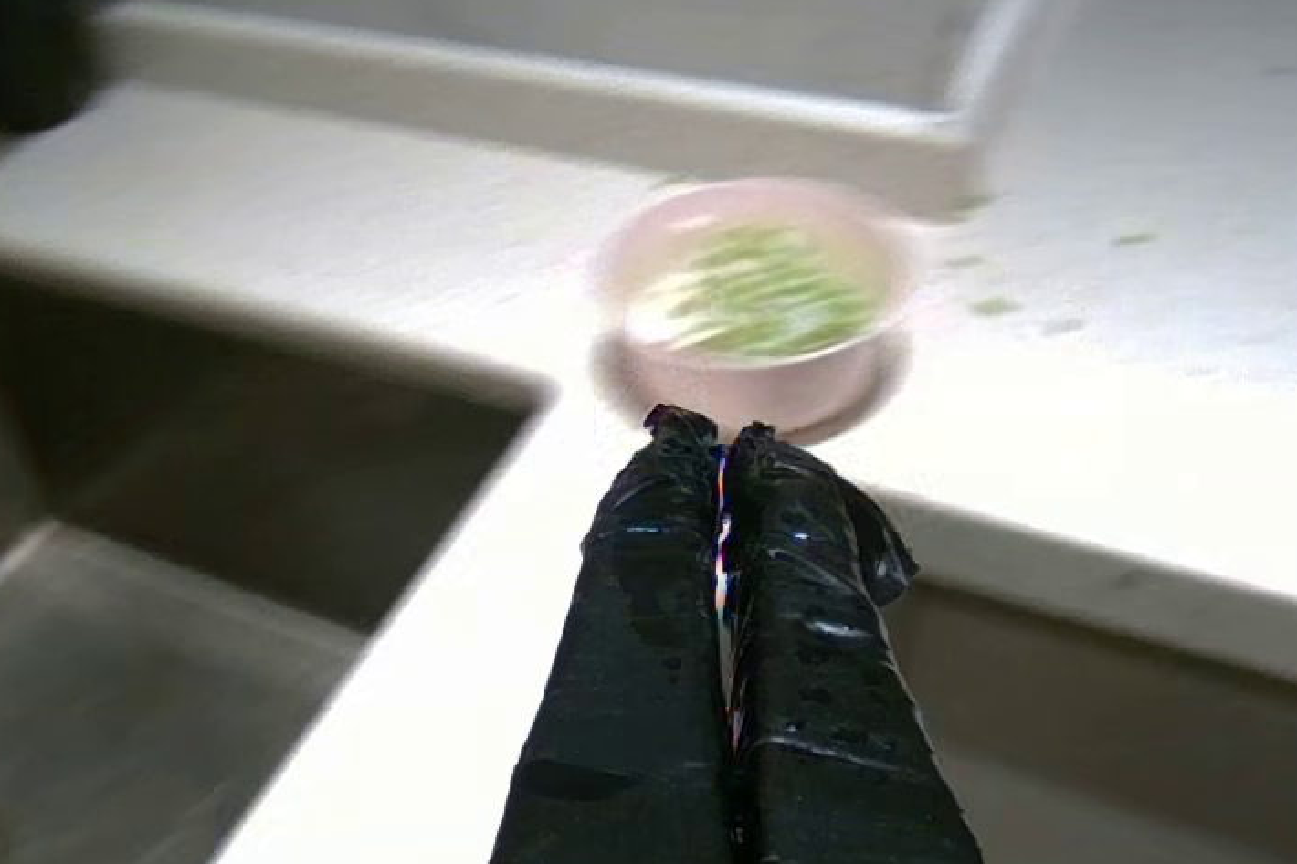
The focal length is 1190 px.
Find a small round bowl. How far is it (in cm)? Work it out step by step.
Pixel: (791, 393)
Opposite edges: (609, 318), (910, 293)
Size in pixels = √((910 − 609)² + (318 − 293)²) = 302 px
Real size ≈ 11.3 cm
Depth = focal length × real size / size in pixels = 1190 × 11.3 / 302 = 44.5 cm
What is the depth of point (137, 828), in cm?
60.8
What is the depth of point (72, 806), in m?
0.619
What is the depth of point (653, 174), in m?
0.582
